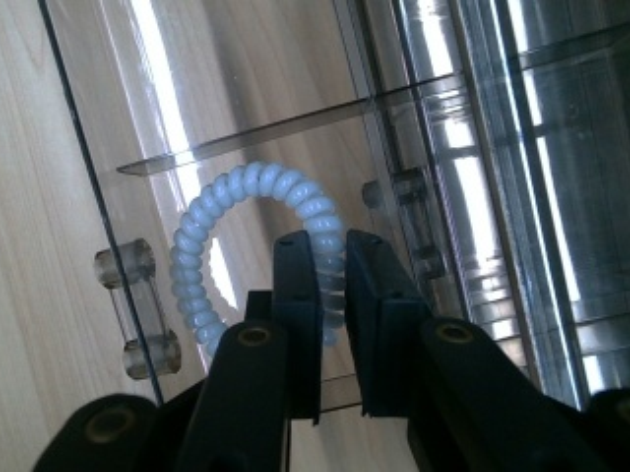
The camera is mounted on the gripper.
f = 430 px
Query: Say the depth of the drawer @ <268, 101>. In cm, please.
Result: 18.4 cm
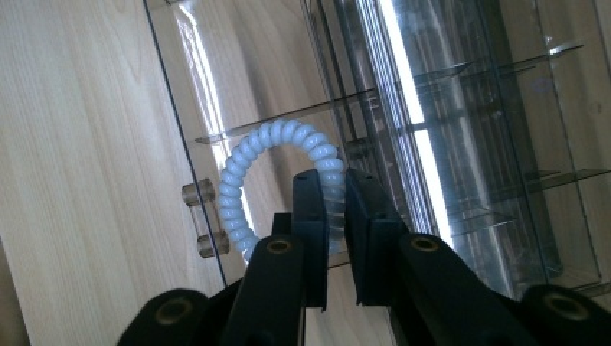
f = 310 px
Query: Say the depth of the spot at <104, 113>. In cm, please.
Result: 22.1 cm
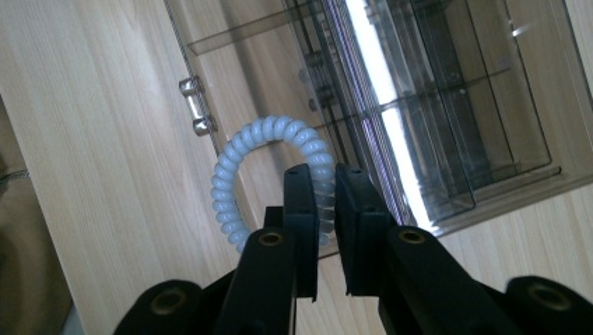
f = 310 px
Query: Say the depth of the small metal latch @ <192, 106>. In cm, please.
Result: 18.2 cm
